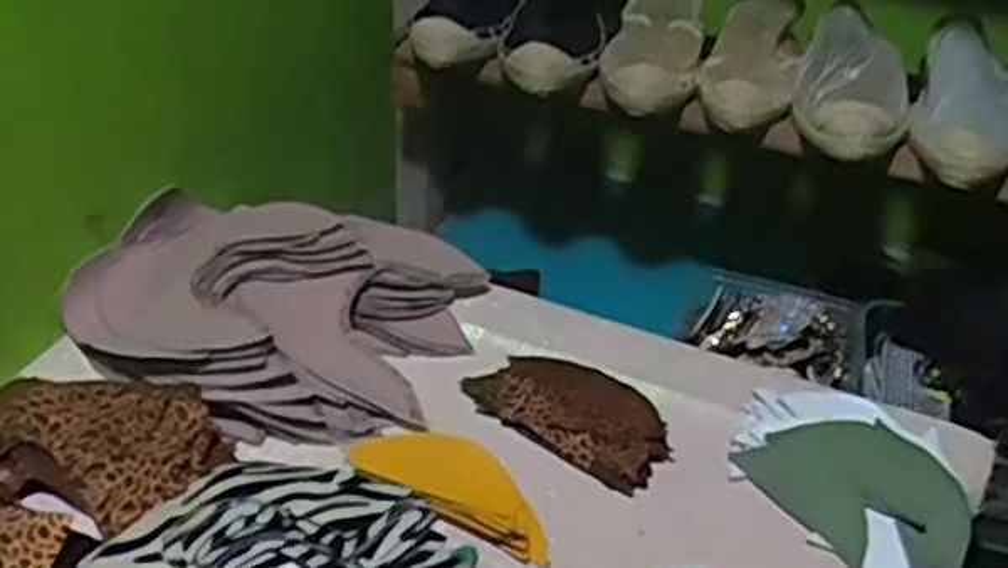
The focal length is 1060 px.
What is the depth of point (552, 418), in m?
0.719
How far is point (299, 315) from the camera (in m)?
0.723
